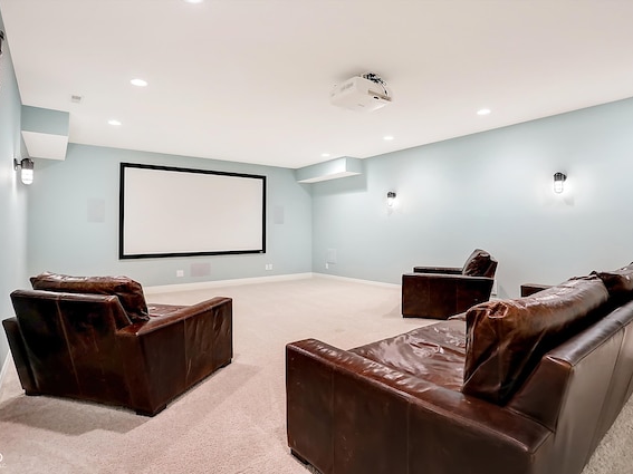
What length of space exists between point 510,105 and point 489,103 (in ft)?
0.96

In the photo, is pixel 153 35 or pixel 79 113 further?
pixel 79 113

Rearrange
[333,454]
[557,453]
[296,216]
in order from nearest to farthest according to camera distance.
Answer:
[557,453], [333,454], [296,216]

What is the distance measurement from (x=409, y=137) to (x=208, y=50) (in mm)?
3586

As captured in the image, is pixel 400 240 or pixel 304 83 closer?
pixel 304 83

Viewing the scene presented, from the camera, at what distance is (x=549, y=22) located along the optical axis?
243cm

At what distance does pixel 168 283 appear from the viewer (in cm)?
671

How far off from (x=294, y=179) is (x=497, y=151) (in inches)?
180

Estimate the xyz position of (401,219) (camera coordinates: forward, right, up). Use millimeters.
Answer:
(6472, 1594, 335)

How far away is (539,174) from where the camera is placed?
15.0 feet

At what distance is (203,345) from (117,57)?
252 centimetres

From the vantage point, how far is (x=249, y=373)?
2.84 metres

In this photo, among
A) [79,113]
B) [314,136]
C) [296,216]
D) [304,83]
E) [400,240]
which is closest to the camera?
[304,83]

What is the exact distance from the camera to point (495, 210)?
5094mm

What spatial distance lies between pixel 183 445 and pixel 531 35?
3609 millimetres

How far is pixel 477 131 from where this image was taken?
204 inches

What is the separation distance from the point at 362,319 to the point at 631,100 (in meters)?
3.99

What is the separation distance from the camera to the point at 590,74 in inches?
127

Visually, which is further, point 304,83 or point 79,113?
point 79,113

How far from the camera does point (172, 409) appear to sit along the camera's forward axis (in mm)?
2292

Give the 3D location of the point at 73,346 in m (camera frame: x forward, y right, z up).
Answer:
(2.25, -1.53, -0.69)

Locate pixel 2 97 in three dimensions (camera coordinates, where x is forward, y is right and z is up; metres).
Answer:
(2.68, -2.33, 1.04)

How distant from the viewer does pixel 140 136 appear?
5493 mm
